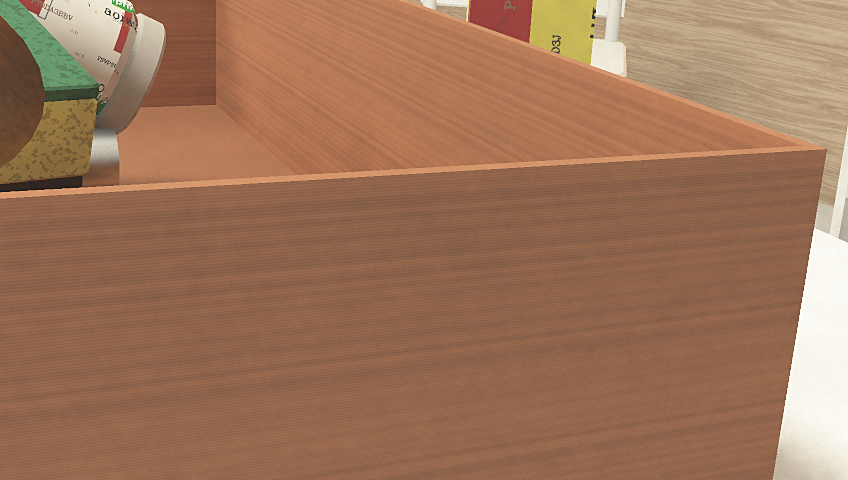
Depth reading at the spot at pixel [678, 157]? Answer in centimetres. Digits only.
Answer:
27.8
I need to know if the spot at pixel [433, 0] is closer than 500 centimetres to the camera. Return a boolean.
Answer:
true
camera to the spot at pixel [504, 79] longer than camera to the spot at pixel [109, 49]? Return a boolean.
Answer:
false
